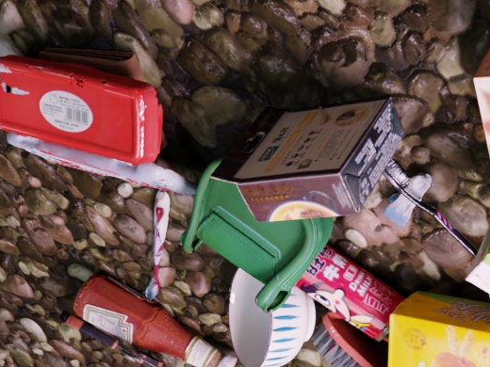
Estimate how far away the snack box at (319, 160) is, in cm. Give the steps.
Edge pixels: (213, 171), (394, 154)
Physical size ≈ 15.3 cm
Apparent size = √((394 − 213)² + (171 − 154)²) = 182 px
Focal length ≈ 860 px
Distance from the camera = focal length × physical size / apparent size = 860 × 15.3 / 182 = 72.3 cm
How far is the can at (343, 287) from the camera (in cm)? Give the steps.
Edge pixels: (302, 274), (388, 332)
Physical size ≈ 10.4 cm
Apparent size = √((388 − 302)² + (332 − 274)²) = 104 px
Distance from the camera = focal length × physical size / apparent size = 860 × 10.4 / 104 = 86.0 cm
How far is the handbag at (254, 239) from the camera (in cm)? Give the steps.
Edge pixels: (199, 180), (325, 246)
Physical size ≈ 13.3 cm
Apparent size = √((325 − 199)² + (246 − 180)²) = 142 px
Distance from the camera = focal length × physical size / apparent size = 860 × 13.3 / 142 = 80.5 cm
